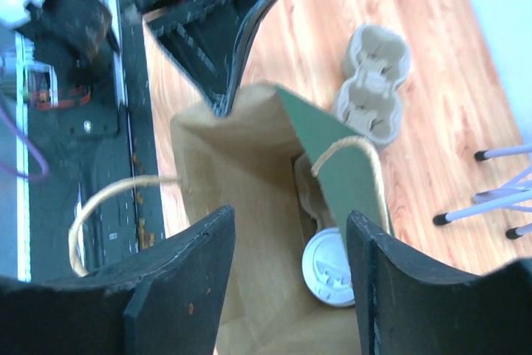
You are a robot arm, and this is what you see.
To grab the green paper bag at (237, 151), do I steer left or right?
left

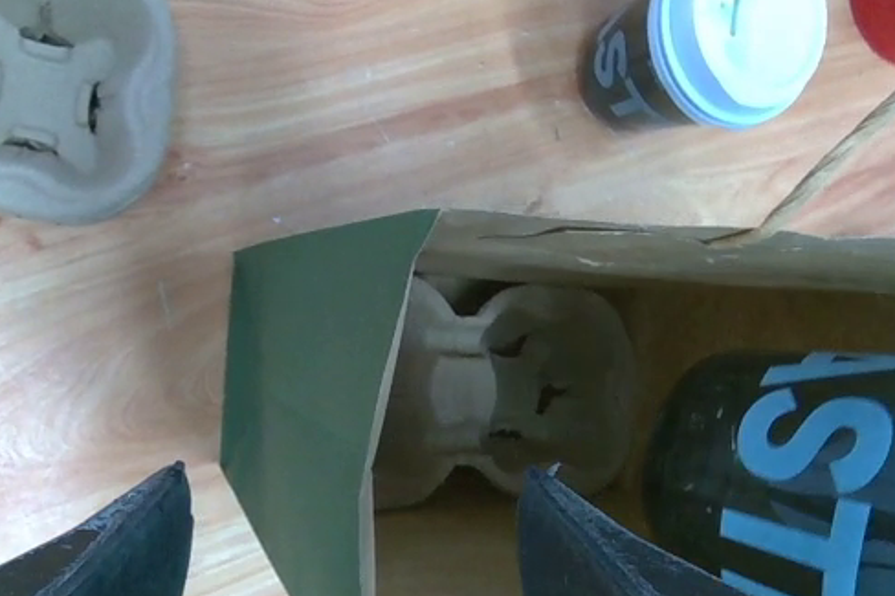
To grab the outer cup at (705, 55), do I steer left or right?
right

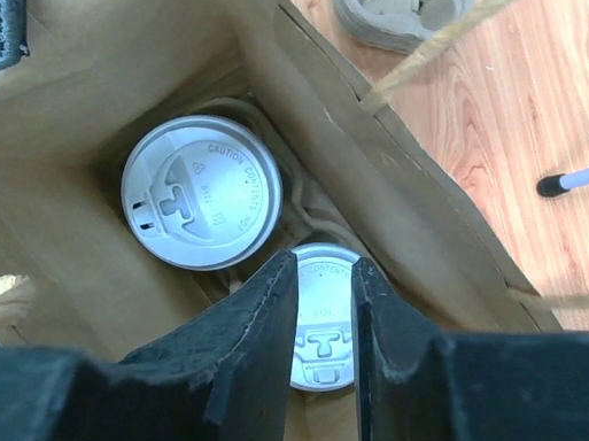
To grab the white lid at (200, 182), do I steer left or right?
left

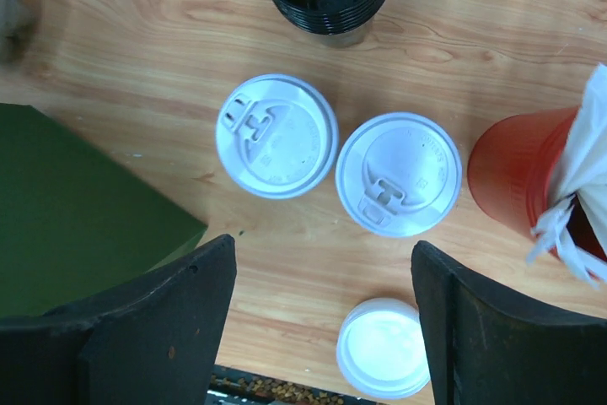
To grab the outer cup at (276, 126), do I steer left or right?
left

